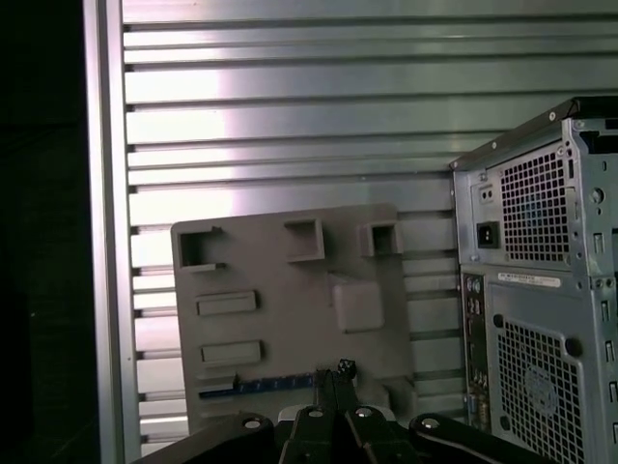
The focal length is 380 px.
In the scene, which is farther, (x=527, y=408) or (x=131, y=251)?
(x=131, y=251)

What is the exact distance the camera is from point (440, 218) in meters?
0.381

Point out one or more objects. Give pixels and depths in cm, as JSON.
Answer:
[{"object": "grey block", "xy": [291, 291], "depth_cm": 36.3}]

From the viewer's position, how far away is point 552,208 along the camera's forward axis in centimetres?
25.5

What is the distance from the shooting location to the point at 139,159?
0.368 metres

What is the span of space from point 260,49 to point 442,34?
187 millimetres

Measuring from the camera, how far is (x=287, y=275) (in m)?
0.364

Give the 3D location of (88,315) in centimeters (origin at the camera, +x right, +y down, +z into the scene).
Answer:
(-66.2, 23.8, 113.5)

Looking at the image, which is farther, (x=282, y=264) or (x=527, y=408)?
(x=282, y=264)

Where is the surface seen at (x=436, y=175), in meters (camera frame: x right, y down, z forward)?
(0.128, -0.061, 0.382)

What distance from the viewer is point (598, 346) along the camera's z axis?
20.7 cm

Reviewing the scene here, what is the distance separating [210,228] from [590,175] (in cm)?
26.8

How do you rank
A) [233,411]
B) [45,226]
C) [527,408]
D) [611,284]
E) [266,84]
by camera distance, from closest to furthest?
1. [611,284]
2. [527,408]
3. [233,411]
4. [266,84]
5. [45,226]

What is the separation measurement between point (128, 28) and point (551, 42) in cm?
43.1

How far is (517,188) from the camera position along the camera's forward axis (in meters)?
0.295

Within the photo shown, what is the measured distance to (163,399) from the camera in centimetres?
35.9

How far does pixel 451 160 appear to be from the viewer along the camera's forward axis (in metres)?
0.383

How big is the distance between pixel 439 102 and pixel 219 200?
0.792ft
